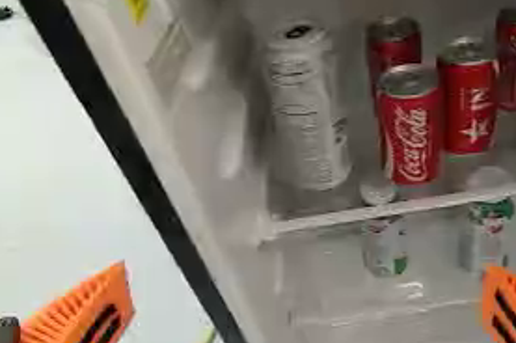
Report the longest visible dimension of the silver-white can at [298, 51].
(A) 33.3 centimetres
(B) 15.6 centimetres
(C) 7.3 centimetres
-> B
Edge to edge, how wide is the silver-white can at [298, 51]?
(A) 2.8 centimetres
(B) 5.7 centimetres
-> B
How far into the scene is the red can at [464, 64], counting from the camera?
(A) 19.0 centimetres
(B) 39.0 centimetres
(C) 4.5 centimetres
(D) 9.2 centimetres
-> B
